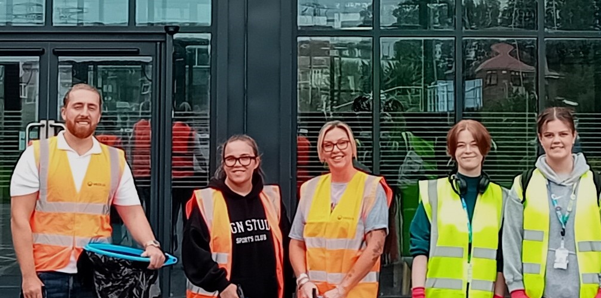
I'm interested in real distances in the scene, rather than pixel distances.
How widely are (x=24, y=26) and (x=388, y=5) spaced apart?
11.8 feet

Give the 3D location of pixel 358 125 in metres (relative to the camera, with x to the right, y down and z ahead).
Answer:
(0.58, -0.23, 10.80)

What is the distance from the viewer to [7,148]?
35.2 feet

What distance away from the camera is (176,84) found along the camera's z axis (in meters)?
10.8

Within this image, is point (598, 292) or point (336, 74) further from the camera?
point (336, 74)

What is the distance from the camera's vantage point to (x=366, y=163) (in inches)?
424

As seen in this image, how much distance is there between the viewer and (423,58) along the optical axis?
35.5ft

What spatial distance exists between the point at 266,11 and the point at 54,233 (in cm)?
577

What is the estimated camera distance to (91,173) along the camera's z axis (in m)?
5.25

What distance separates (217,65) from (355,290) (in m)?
5.71

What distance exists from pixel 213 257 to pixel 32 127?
5.99 metres

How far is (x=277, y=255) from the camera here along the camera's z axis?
5354 millimetres

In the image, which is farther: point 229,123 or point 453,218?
point 229,123

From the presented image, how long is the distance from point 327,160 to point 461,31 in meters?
5.79

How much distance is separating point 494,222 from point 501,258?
0.17 m

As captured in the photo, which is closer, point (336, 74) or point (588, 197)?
point (588, 197)

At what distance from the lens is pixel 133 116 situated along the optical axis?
1084 cm

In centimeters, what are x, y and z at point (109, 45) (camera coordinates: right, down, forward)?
(-188, -102, 1077)

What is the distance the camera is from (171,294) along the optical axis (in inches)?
421

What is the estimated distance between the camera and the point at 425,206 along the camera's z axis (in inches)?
202

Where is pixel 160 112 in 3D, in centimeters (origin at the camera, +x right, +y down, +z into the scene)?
(-138, -36, 1079)
